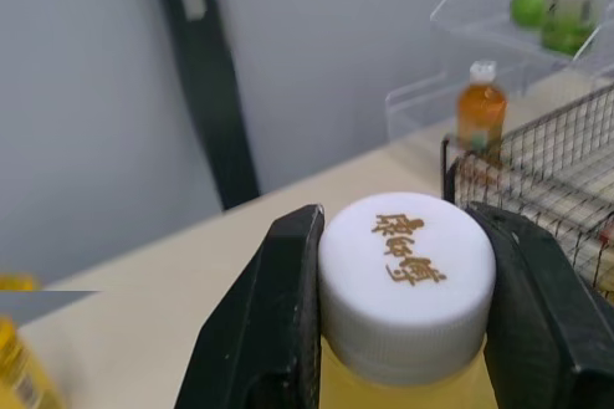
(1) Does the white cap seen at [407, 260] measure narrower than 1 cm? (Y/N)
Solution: N.
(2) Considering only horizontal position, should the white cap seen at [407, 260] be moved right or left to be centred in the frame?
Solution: Left.
